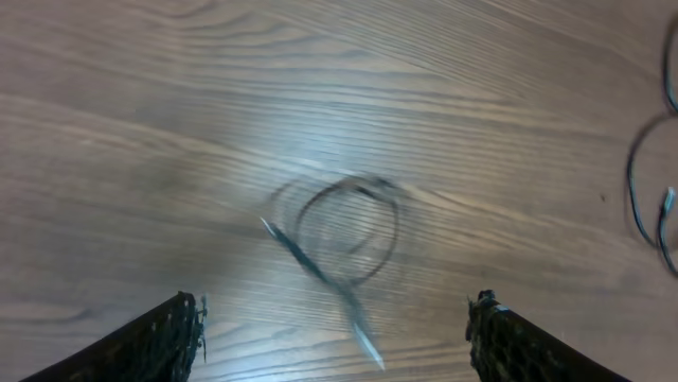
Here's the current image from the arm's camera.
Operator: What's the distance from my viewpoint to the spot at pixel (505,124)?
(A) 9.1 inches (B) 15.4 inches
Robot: B
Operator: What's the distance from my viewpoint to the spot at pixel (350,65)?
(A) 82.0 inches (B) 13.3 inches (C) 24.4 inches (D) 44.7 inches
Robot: B
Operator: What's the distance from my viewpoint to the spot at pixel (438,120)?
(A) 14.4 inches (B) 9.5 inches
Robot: A
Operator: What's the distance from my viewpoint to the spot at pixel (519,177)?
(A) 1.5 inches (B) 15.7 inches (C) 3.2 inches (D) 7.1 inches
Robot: B
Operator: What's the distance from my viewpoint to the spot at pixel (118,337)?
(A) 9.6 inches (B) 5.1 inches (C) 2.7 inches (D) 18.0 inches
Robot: C
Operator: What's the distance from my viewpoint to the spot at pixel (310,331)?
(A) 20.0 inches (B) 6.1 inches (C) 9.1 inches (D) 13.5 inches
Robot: D
